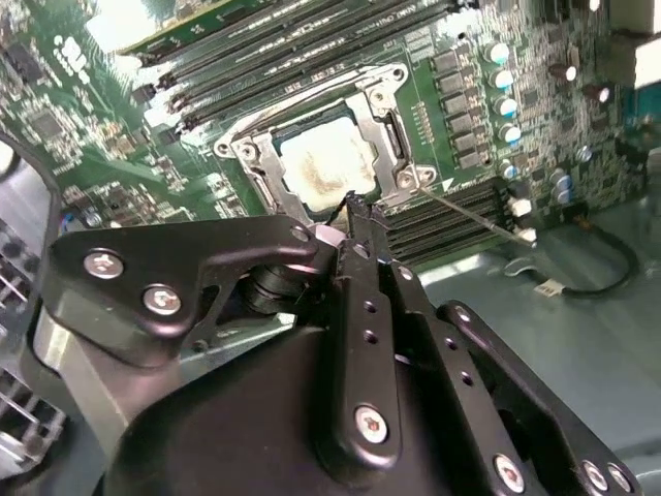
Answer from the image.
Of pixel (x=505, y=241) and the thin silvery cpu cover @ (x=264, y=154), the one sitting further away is pixel (x=505, y=241).
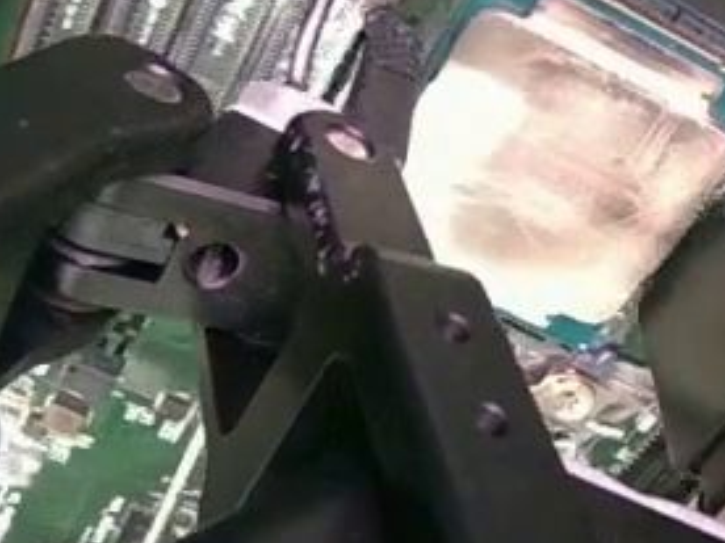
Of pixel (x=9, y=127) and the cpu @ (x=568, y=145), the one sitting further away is the cpu @ (x=568, y=145).
